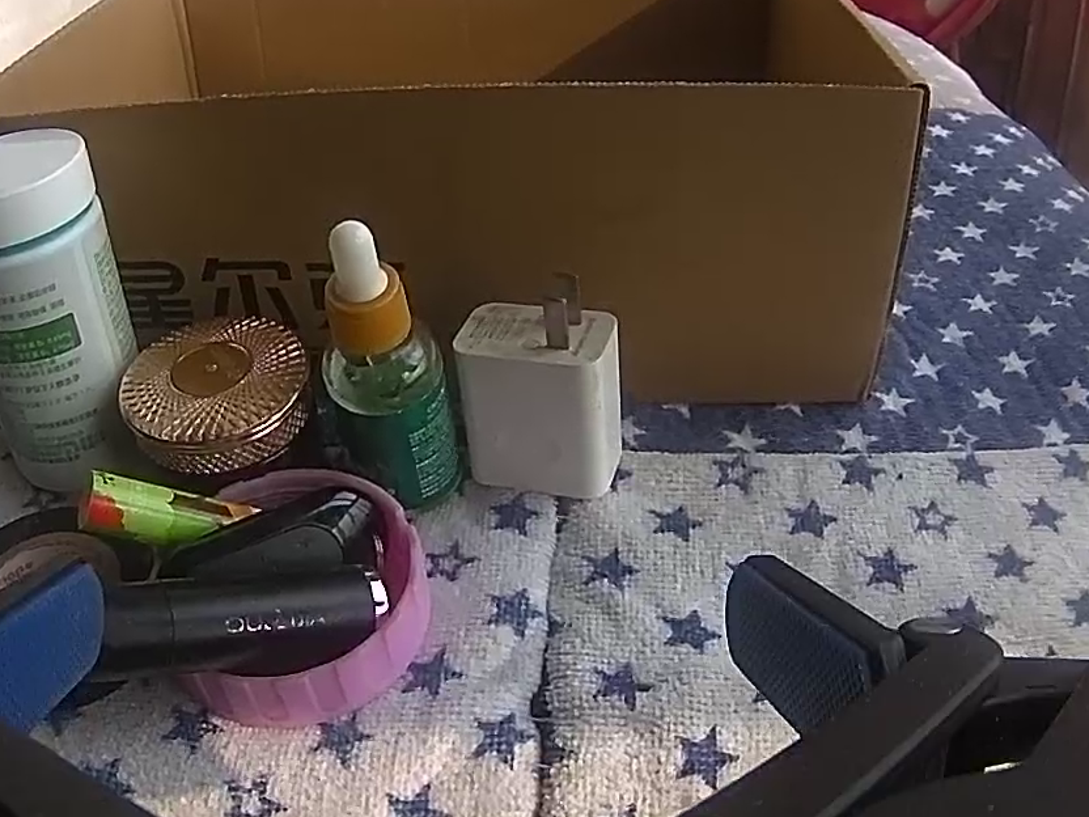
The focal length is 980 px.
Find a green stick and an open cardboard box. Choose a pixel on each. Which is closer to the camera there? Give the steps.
Green stick: pixel (152, 516), depth ≈ 20.7 cm
Open cardboard box: pixel (558, 238), depth ≈ 23.9 cm
Depths: 20.7 < 23.9
Closer to the camera: green stick
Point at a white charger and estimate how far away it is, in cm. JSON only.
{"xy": [541, 402], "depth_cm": 21.8}
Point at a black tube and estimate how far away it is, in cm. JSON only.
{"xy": [244, 618], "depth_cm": 17.9}
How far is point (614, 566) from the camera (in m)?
0.21
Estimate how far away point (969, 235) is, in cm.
31.6
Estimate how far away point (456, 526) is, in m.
0.23
